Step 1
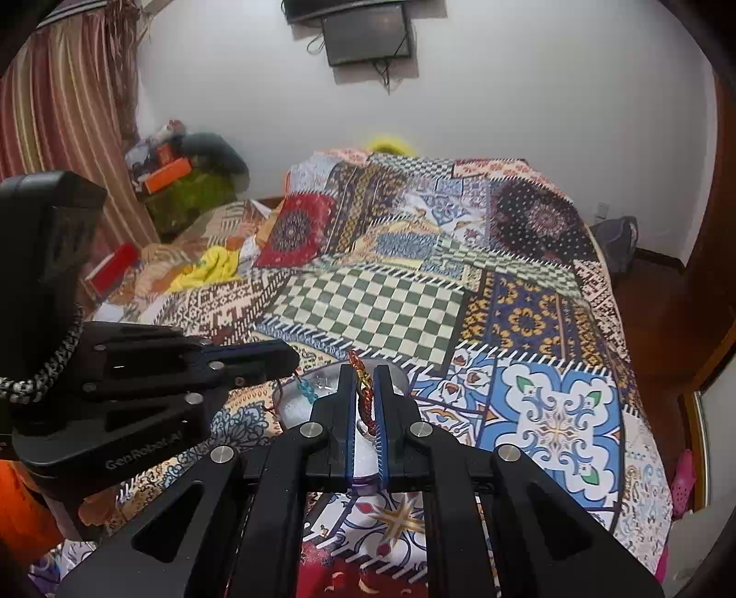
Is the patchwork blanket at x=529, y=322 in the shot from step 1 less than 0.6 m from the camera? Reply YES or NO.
YES
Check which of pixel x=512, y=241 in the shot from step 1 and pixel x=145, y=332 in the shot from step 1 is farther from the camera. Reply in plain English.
Pixel x=512, y=241 in the shot from step 1 is farther.
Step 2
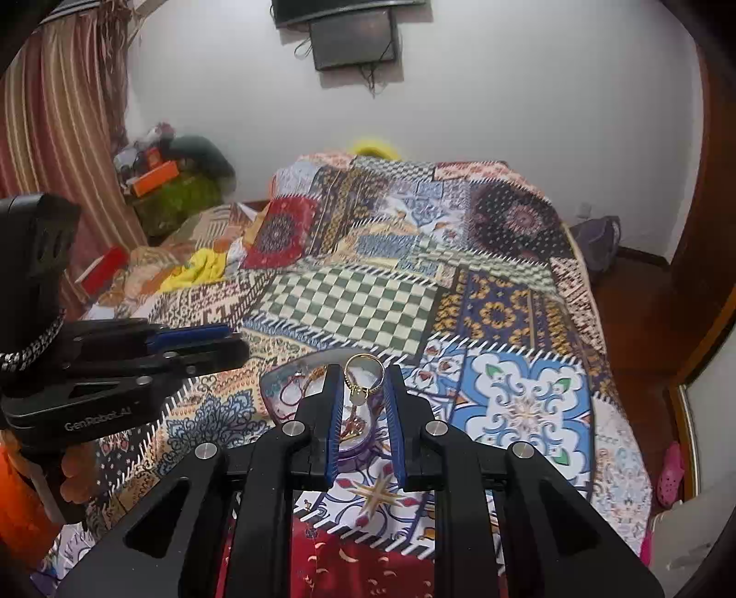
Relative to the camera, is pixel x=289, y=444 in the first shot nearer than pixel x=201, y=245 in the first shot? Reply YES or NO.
YES
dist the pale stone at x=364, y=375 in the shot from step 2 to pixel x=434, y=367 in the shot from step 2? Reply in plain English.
About 0.072 m.
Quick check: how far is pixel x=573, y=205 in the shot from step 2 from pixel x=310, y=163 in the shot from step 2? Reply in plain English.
About 1.415 m, straight-line.
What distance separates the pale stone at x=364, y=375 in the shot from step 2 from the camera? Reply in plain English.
Estimated at 0.228 m.
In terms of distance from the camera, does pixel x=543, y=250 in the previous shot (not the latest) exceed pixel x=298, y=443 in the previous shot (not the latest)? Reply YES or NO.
YES
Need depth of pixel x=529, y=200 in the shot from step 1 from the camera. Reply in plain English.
About 0.532 m.
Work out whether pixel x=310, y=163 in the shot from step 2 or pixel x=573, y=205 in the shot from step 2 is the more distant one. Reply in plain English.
Pixel x=573, y=205 in the shot from step 2 is the more distant one.
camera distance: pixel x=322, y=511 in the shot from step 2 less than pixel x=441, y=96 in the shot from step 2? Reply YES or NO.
YES
